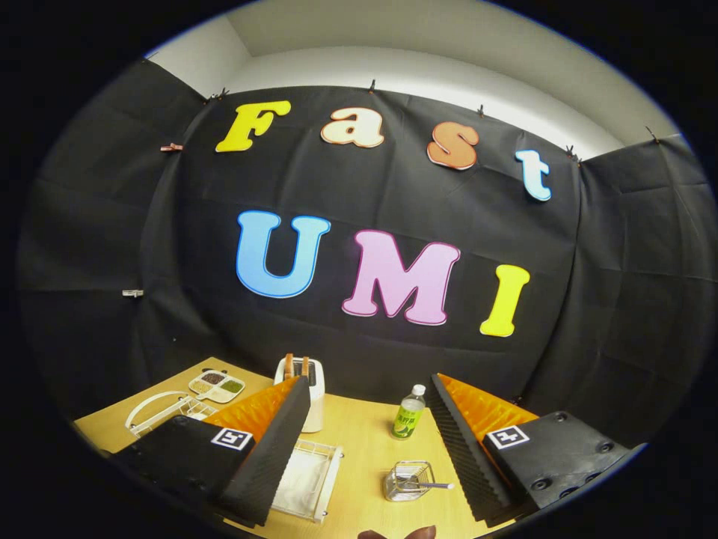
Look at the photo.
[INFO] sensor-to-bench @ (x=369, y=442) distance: 471 millimetres
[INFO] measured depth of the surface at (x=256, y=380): 678 millimetres
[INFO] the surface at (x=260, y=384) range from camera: 666 millimetres
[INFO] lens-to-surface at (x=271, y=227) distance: 778 millimetres
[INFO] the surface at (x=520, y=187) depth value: 765 millimetres
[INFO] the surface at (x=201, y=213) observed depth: 787 millimetres
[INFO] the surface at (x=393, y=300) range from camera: 768 millimetres
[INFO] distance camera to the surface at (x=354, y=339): 771 millimetres
